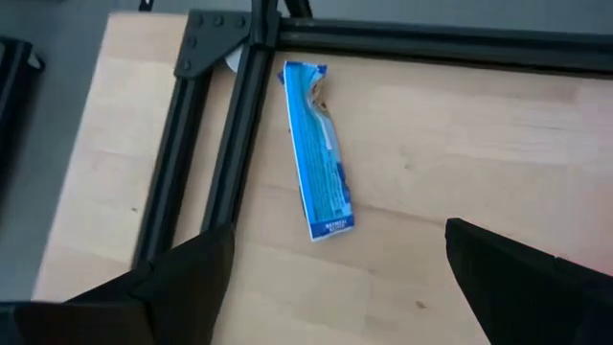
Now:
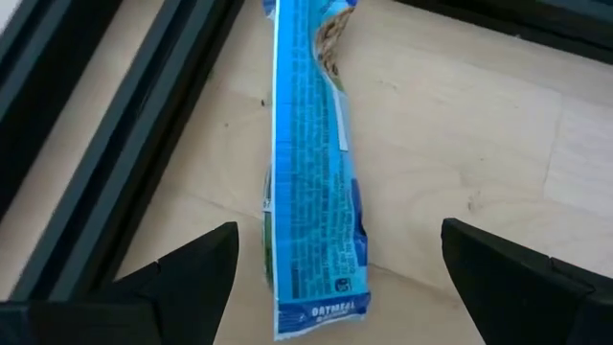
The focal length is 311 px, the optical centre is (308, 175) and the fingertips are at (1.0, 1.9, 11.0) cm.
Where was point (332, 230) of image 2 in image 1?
[330, 188]
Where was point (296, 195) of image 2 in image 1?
[309, 174]
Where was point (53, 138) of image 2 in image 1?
[193, 168]
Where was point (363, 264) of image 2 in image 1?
[348, 201]
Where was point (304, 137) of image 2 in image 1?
[308, 147]
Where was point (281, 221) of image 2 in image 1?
[305, 187]
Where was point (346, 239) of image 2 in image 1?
[338, 191]
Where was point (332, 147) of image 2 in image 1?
[323, 148]
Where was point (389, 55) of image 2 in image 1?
[355, 92]
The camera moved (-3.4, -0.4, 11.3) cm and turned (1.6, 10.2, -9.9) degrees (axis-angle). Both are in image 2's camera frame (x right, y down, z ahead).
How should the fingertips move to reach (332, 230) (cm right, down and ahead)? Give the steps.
In image 1: (330, 188)
Lens distortion: small
Corrected for the turn = (330, 188) rotated by (-1.6, -10.2, 9.9) degrees = (271, 196)
Disparity in x = 271 - 332 = -61 px
Pixels from centre = 271 - 308 = -37 px
Depth = (focal length × move right - pixels from centre × move ahead) / disparity = (311 × (-3.4) - (-37) × 11.3) / (-61) = (-1057.4 - (-418.1)) / (-61) = -639.3 / (-61) = 10.5 cm
Right of the camera = (x - centre x) × depth / focal length = (332 - 308) × 10.5 / 311 = 0.8 cm
Down from the camera = (y - centre y) × depth / focal length = (230 - 175) × 10.5 / 311 = 1.9 cm
From the fingertips = (right, down, depth) - fingertips = (0.8, 1.9, 10.5) - (1.0, 1.9, 11.0) = (-0.2, 0.0, -0.5) cm
If I closed now, would that point be between the fingertips? yes
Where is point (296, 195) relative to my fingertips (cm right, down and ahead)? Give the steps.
In image 1: (309, 174)
Lens distortion: small
Corrected for the turn = (309, 174) rotated by (-1.6, -10.2, 9.9) degrees = (253, 178)
Disparity in x = 253 - 296 = -43 px
Pixels from centre = 253 - 308 = -55 px
Depth = (focal length × move right - pixels from centre × move ahead) / disparity = (311 × (-3.4) - (-55) × 11.3) / (-43) = (-1057.4 - (-621.5)) / (-43) = -435.9 / (-43) = 10.1 cm
Right of the camera = (x - centre x) × depth / focal length = (296 - 308) × 10.1 / 311 = -0.4 cm
Down from the camera = (y - centre y) × depth / focal length = (195 - 175) × 10.1 / 311 = 0.6 cm
From the fingertips = (right, down, depth) - fingertips = (-0.4, 0.6, 10.1) - (1.0, 1.9, 11.0) = (-1.4, -1.3, -0.9) cm
If I closed now, would that point be between the fingertips? maybe
